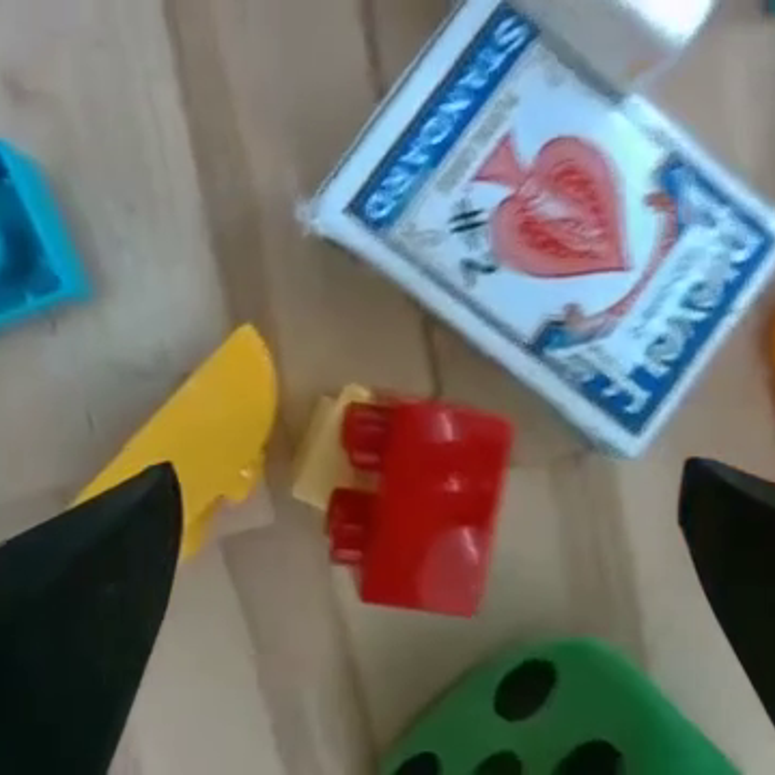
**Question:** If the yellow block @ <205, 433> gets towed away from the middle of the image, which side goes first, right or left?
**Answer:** Left

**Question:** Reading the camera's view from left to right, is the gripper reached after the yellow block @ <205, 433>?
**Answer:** Yes

